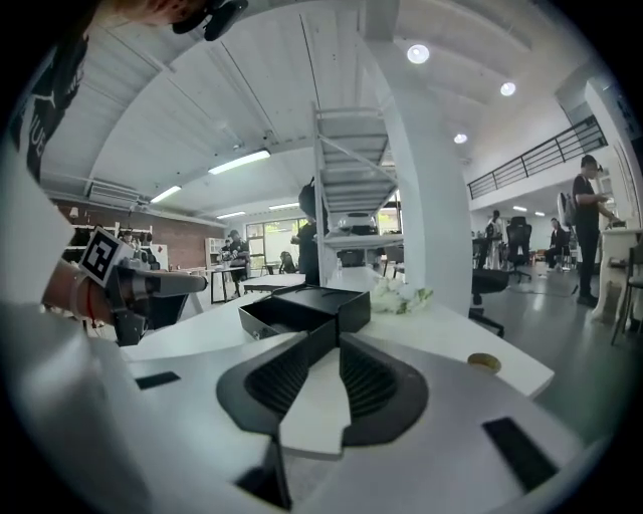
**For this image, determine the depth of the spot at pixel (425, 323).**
Roughly 0.318 m from the viewpoint.

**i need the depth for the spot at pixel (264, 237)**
4.783 m or so.

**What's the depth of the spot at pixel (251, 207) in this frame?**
Approximately 4.571 m.

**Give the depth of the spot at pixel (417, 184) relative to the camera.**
About 0.520 m from the camera.

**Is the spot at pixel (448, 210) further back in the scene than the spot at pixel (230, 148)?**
no

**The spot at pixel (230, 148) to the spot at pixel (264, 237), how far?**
~2.996 m

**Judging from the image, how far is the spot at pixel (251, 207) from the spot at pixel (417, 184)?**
Roughly 5.079 m.

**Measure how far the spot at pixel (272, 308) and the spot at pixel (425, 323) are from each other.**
I get 0.413 m.

